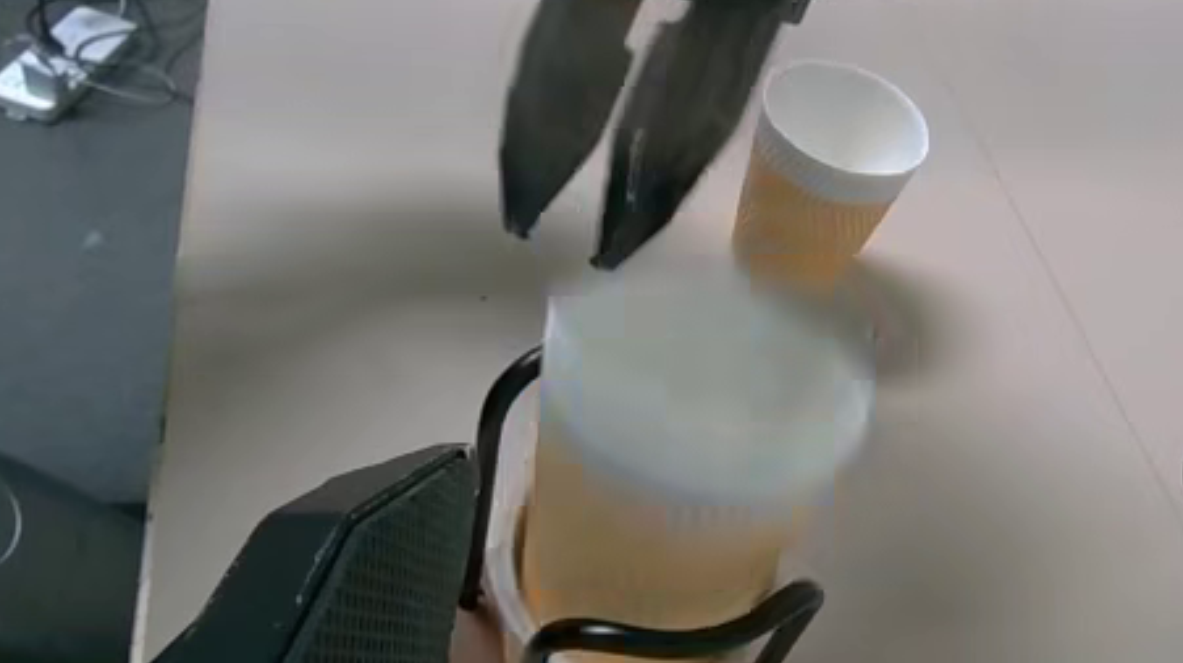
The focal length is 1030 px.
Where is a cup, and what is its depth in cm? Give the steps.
Location: (840, 145)
Edges: (808, 288), (857, 68)
Span in the image = √((857 - 808)² + (288 - 68)²) = 225 px
True span ≈ 9.1 cm
Depth = focal length · true span / span in the image = 1030 · 9.1 / 225 = 41.7 cm
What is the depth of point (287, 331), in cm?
37.1
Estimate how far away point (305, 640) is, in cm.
6.5
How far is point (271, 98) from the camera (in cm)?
43.8
